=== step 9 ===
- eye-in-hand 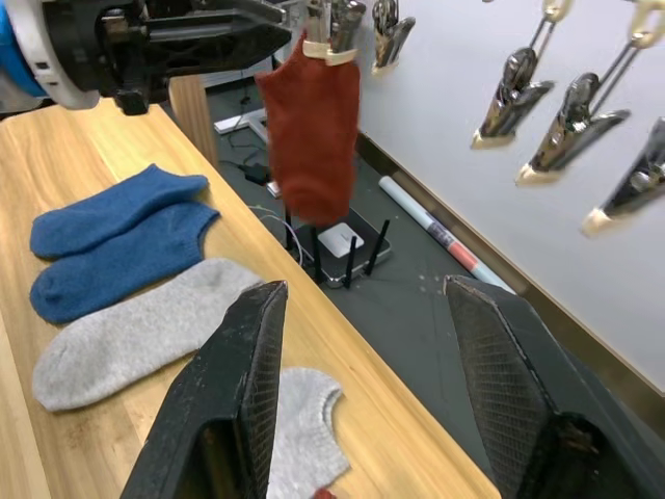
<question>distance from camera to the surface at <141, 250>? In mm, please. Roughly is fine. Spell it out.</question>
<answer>three hundred ninety-six millimetres</answer>
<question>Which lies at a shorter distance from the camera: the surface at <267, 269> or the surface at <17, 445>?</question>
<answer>the surface at <17, 445></answer>
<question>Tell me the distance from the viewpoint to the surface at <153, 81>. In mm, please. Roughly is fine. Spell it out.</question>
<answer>two hundred nineteen millimetres</answer>
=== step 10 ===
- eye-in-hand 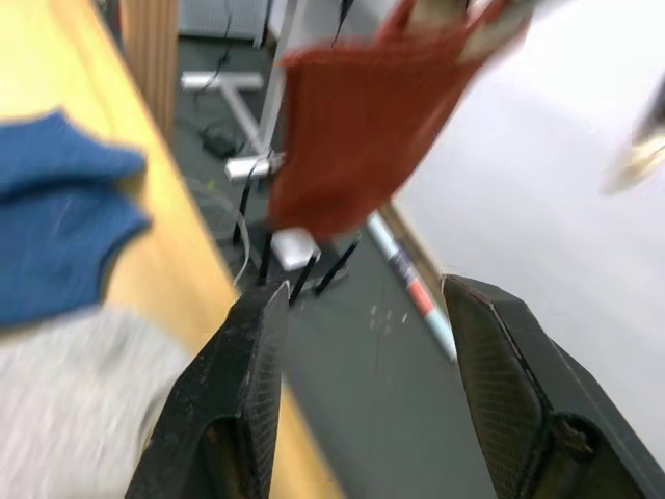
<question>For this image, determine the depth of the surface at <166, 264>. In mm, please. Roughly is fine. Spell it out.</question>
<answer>two hundred fifty-five millimetres</answer>
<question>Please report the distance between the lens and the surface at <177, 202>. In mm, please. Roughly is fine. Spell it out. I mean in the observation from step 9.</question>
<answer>four hundred forty-six millimetres</answer>
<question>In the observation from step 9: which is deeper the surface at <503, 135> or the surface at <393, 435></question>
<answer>the surface at <393, 435></answer>
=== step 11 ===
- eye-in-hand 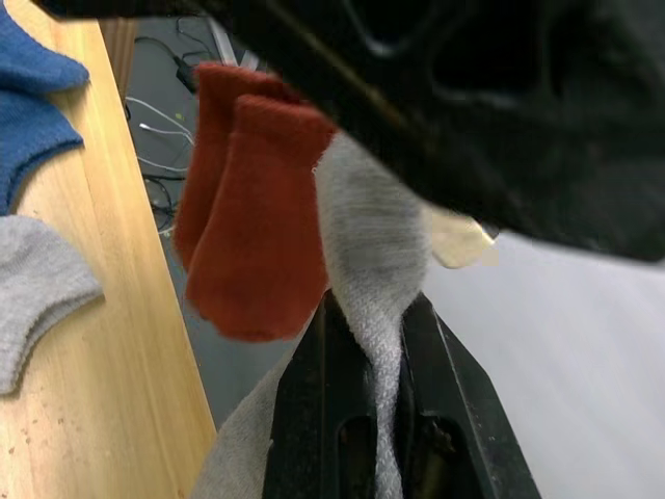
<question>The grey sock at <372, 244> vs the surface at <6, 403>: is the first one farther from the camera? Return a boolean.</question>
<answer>false</answer>
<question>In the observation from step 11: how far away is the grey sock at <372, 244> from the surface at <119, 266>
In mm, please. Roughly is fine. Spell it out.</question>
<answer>two hundred twenty-five millimetres</answer>
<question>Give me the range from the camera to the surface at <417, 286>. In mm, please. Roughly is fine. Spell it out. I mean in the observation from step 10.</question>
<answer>one thousand one hundred fifty millimetres</answer>
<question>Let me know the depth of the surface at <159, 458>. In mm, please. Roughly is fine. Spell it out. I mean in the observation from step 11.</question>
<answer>two hundred eight millimetres</answer>
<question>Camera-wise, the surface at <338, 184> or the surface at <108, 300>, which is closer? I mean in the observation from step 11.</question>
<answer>the surface at <338, 184></answer>
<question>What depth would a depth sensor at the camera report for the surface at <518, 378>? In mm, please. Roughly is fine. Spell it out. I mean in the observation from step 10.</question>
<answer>sixty-four millimetres</answer>
